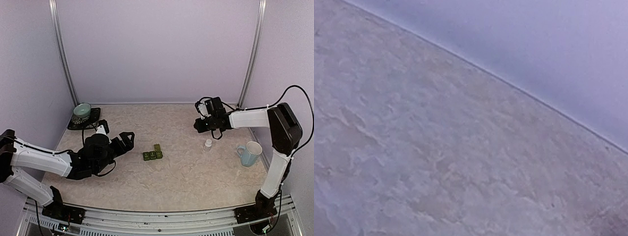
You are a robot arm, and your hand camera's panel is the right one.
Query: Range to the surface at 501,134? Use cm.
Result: 49.2 cm.
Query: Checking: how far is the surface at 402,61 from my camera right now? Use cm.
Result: 46.7 cm.
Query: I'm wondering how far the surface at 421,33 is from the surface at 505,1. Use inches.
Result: 5.0 in.
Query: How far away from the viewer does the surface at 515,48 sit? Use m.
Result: 0.606 m.
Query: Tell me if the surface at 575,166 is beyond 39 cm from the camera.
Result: Yes.
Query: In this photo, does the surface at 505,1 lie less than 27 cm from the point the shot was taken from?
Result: No.
